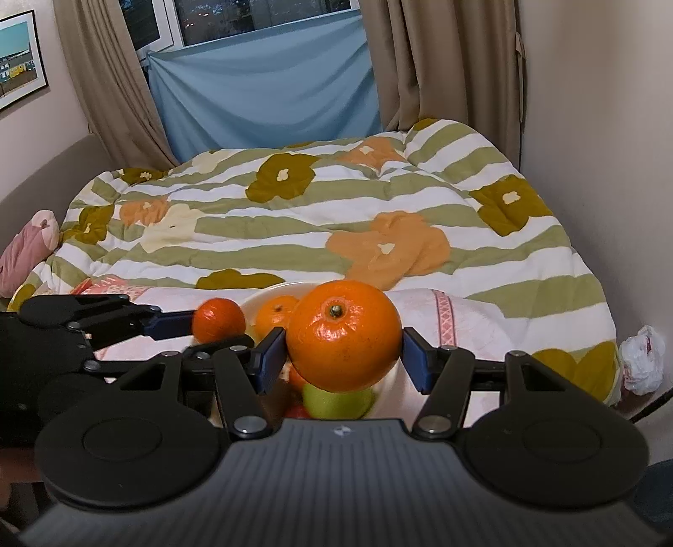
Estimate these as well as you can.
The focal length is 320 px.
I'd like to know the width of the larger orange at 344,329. 1.9 inches.
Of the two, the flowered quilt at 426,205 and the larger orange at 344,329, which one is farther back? The flowered quilt.
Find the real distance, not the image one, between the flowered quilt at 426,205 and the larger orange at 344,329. 27.1 inches.
